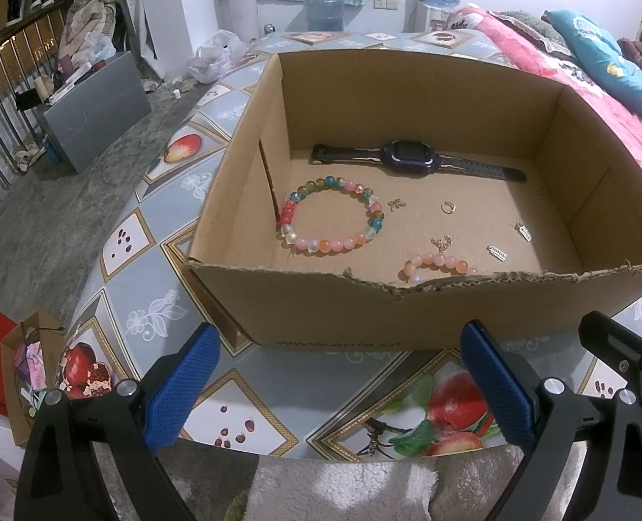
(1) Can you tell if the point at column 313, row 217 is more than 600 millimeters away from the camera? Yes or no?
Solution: no
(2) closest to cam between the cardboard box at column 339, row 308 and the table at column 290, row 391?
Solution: the cardboard box
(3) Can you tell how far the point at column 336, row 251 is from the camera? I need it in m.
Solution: 0.231 meters
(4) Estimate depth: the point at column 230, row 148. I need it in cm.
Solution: 13.5 centimeters
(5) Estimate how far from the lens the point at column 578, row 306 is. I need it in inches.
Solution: 4.8 inches
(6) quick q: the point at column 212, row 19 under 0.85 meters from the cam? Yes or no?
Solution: no
